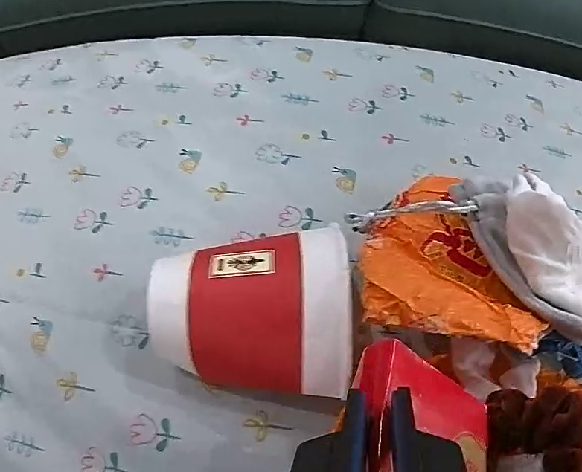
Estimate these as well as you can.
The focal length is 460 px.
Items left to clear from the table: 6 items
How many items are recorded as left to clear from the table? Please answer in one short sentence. There are 6 items left to clear from the table.
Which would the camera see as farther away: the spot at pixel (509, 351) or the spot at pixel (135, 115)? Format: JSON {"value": "spot at pixel (135, 115)"}
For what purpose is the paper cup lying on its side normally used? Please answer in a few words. Holding drinks.
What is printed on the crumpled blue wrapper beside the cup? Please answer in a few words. The wrapper is orange, with red markings.
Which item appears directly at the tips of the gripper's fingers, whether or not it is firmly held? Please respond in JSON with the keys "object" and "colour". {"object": "box", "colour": "red"}
